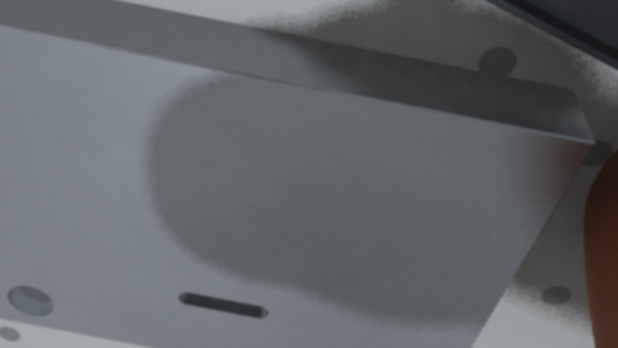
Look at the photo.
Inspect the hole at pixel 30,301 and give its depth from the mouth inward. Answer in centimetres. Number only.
0.7
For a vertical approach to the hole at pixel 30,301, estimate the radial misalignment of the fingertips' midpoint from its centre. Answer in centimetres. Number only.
10.3
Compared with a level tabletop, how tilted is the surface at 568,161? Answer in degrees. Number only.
0
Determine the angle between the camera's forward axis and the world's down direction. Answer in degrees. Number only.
38
